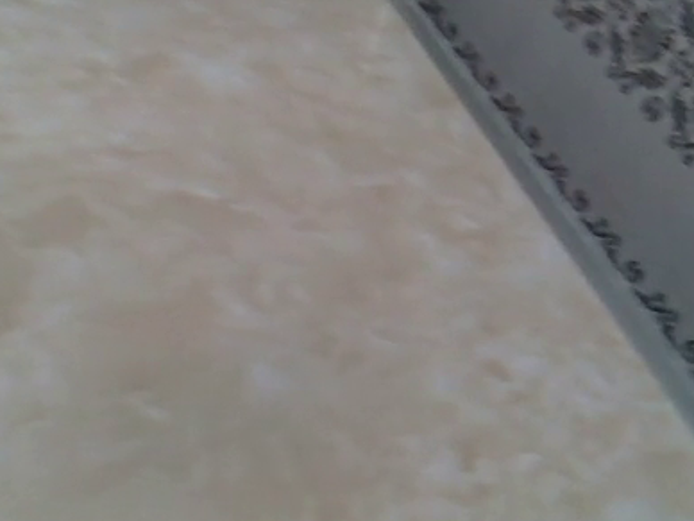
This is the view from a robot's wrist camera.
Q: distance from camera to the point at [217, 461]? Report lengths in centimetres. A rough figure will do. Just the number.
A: 27
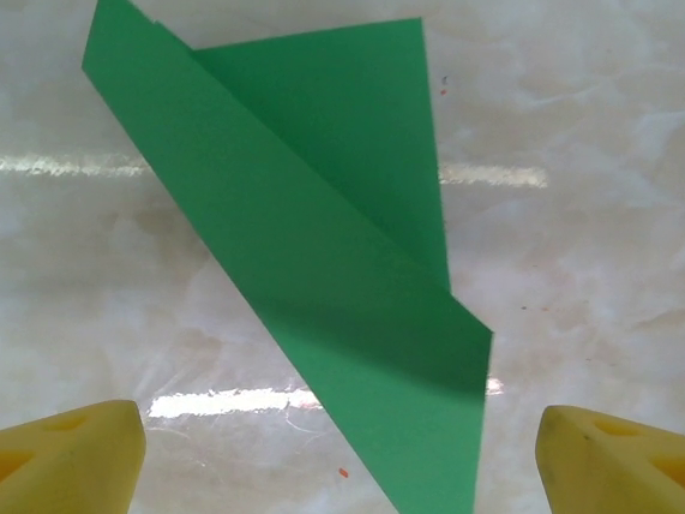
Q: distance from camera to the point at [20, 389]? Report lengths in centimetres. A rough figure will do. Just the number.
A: 13
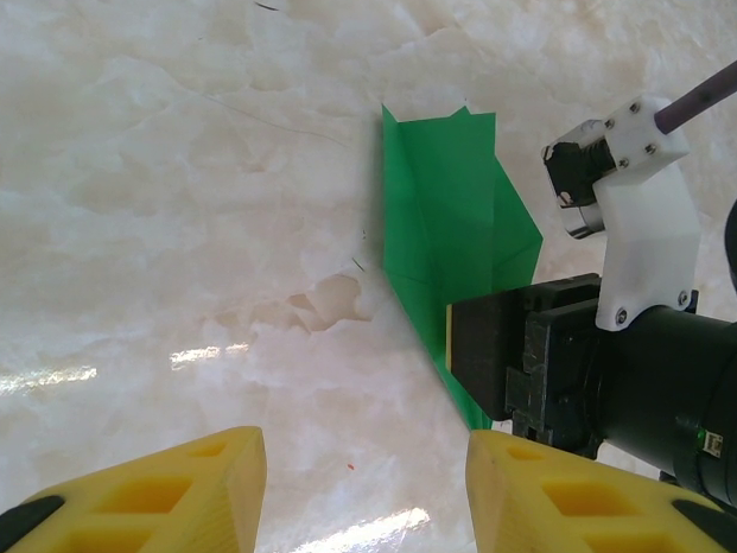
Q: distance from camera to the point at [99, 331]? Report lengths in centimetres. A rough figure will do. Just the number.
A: 19
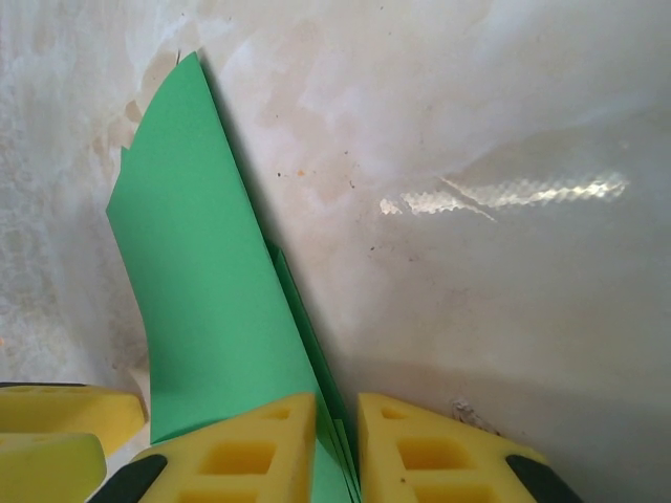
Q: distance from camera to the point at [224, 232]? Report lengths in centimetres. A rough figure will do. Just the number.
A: 11
